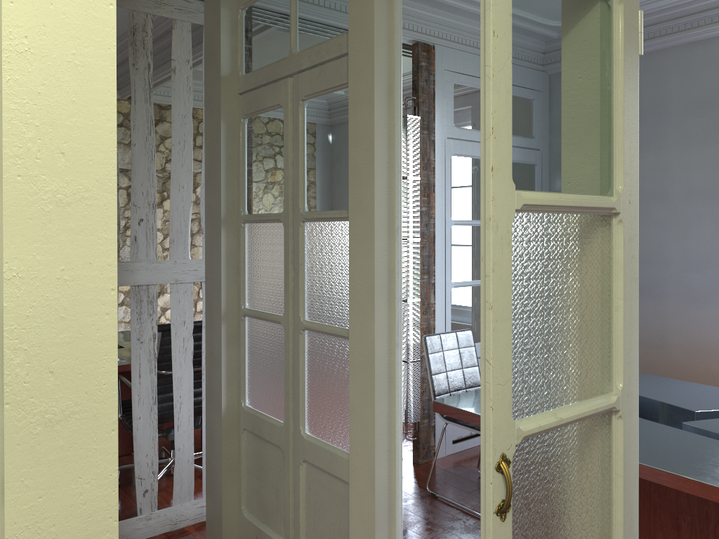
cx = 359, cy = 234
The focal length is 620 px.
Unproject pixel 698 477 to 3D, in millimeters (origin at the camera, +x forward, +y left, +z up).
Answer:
(2213, -1206, -865)

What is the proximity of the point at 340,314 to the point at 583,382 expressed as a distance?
1.13m

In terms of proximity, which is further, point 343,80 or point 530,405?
point 343,80

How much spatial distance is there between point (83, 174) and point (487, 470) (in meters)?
0.85

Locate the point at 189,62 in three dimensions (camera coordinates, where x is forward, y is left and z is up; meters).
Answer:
(3.20, 0.88, 0.89)

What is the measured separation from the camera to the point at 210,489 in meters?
2.96

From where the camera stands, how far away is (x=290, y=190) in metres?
2.54

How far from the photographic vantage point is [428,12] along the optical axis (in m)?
4.07

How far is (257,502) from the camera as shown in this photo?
2.80 meters

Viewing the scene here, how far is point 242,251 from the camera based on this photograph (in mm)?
2880

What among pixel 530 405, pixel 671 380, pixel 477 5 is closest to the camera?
pixel 530 405

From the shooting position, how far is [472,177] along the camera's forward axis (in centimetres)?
442

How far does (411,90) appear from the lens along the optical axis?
19.9ft

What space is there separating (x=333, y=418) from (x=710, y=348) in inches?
114

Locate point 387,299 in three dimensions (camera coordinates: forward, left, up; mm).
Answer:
(2016, -90, -209)

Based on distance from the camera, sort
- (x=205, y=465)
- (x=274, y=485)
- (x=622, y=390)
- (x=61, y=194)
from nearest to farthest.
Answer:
(x=61, y=194)
(x=622, y=390)
(x=274, y=485)
(x=205, y=465)

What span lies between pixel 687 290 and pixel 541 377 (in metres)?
3.44

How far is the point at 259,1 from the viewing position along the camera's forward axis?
9.05 ft

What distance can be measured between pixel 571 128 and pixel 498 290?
0.40 m

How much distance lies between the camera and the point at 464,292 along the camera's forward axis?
438 centimetres

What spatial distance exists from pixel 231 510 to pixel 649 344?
9.95 ft

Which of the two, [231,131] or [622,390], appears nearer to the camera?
[622,390]

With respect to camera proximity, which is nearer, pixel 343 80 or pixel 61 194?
pixel 61 194
